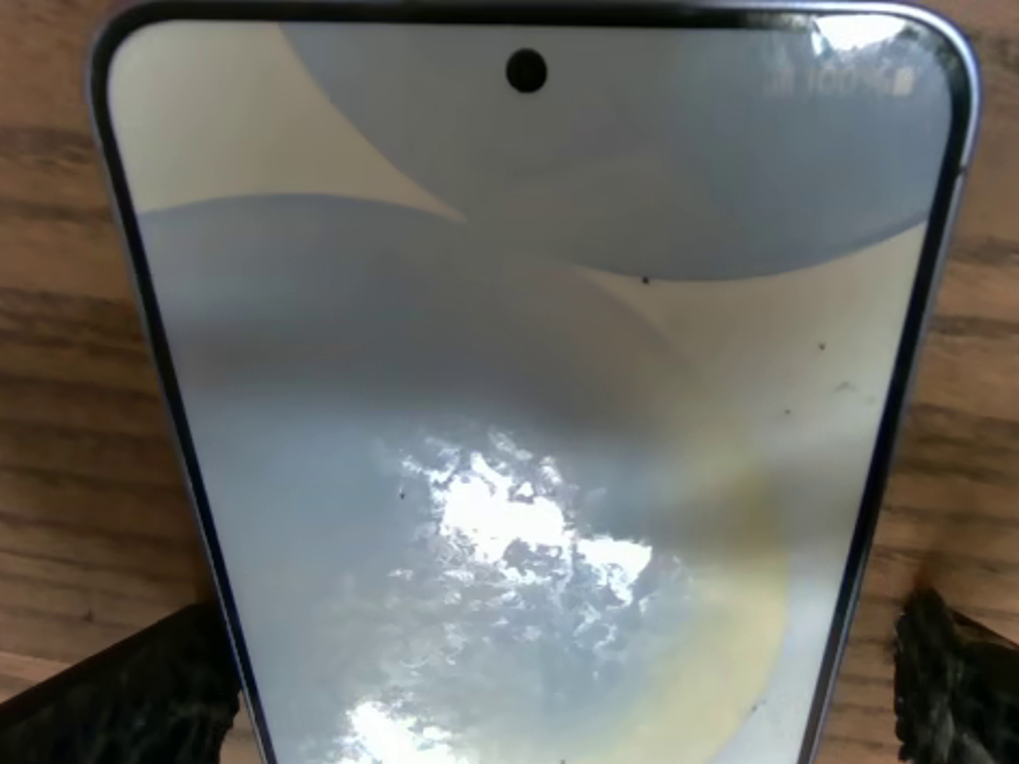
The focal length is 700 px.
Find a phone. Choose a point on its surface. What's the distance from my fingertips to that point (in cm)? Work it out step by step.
Where the fingertips would meet: at (566, 637), depth ≈ 9.5 cm
Phone: at (536, 236), depth ≈ 7.2 cm
Forward = object depth - fingertip depth = 7.2 - 9.5 = -2.3 cm
Right of the fingertips ≈ -0.3 cm
Down from the fingertips ≈ -4.9 cm
Total distance = √(forward² + right² + down²) = √((-2.3)² + (-0.3)² + (-4.9)²) = 5.4 cm
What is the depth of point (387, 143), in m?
0.069
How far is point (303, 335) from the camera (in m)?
0.078
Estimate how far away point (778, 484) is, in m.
0.084
